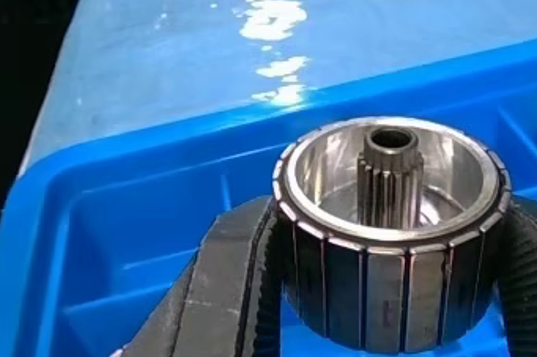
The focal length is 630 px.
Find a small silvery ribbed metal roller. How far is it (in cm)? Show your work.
Position in the image: (392, 203)
Opposite edges: (392, 118), (392, 353)
Apparent span = 353 - 118 = 235 px
True span ≈ 3.5 cm
Depth = focal length · true span / apparent span = 630 · 3.5 / 235 = 9.4 cm
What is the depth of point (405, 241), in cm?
7.9
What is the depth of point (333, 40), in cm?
38.7
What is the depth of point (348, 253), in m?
0.079
